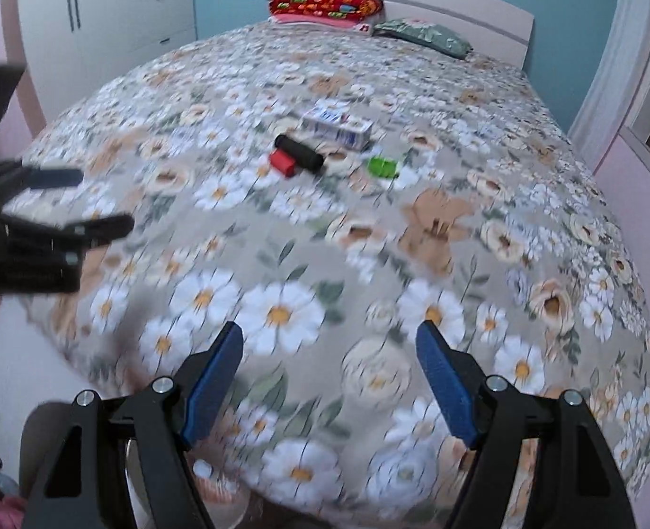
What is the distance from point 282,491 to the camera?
20.7 cm

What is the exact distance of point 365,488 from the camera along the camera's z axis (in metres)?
0.194

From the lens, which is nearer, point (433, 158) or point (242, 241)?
point (242, 241)

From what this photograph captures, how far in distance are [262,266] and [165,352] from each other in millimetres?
135

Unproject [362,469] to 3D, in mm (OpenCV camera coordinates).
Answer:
(31, 173, 200)

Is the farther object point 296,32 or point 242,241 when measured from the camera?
point 296,32

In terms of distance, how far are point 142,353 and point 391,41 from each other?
166.7 centimetres

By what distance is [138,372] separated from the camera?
23.4 centimetres

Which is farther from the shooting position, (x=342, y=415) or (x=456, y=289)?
(x=456, y=289)

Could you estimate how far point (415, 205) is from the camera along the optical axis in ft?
1.265

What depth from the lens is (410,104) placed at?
2.018 ft

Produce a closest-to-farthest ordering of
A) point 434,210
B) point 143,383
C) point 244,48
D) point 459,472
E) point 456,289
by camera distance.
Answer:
point 459,472, point 143,383, point 456,289, point 434,210, point 244,48

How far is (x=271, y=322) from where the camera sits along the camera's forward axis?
0.262 m

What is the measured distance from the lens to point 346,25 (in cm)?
118.6

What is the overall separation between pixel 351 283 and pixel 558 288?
0.309 meters

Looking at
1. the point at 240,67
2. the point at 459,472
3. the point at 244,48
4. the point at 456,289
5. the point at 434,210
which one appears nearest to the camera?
the point at 459,472

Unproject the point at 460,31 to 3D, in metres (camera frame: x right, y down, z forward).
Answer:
(0.852, -1.452, 1.228)

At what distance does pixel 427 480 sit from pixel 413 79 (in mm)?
992

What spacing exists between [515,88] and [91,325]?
64.43 inches

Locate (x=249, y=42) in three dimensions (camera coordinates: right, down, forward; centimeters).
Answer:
(-35.6, -102.5, 103.2)

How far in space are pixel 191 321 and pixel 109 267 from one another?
5.93 inches

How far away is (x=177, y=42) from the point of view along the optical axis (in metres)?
1.725

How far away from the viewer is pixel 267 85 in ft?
2.079
